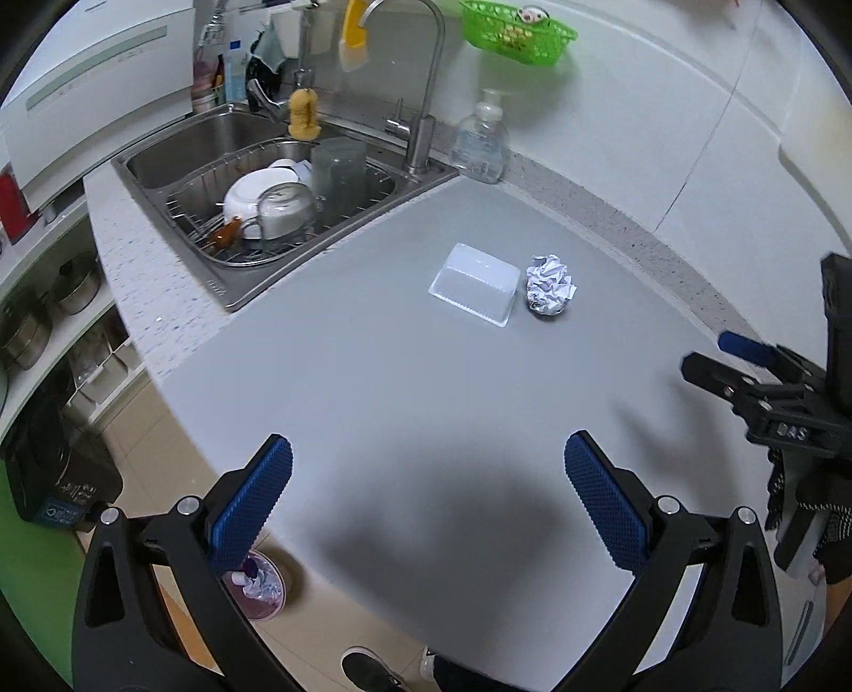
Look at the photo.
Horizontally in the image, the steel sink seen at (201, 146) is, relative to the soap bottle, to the left.
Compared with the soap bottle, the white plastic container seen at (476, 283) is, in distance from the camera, closer.
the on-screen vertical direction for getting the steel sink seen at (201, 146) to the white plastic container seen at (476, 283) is down
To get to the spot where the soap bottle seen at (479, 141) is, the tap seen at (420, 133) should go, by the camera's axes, 8.7 cm to the right, 0.3 cm down and 1.4 cm forward.
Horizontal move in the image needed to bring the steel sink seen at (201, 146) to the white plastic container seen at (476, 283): right.
